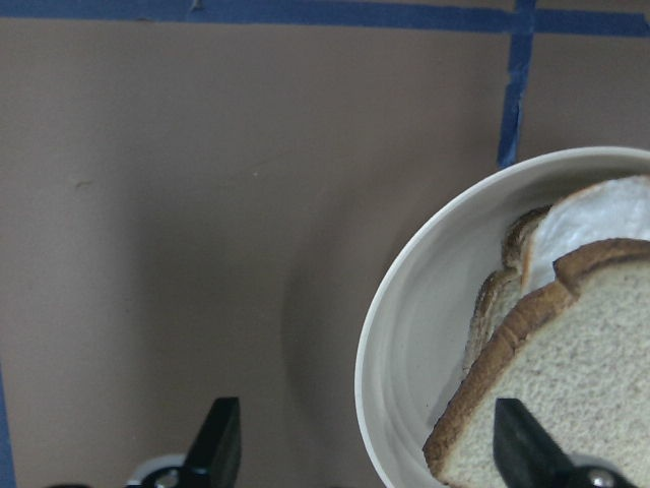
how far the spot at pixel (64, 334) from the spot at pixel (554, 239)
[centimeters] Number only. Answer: 22.7
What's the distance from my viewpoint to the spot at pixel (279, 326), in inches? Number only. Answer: 9.0
